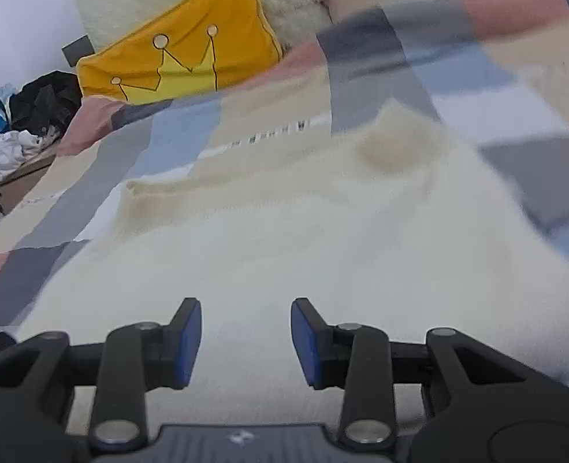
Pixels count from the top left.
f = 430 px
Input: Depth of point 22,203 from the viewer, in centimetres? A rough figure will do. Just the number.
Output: 87
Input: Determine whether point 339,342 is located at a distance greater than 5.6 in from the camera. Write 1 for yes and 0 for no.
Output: 0
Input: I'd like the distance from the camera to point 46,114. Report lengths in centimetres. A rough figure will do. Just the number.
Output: 126
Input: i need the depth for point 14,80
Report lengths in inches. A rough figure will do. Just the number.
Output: 55
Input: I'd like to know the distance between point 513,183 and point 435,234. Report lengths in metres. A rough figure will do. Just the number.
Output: 0.15
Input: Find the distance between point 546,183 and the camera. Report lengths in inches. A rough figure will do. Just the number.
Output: 15
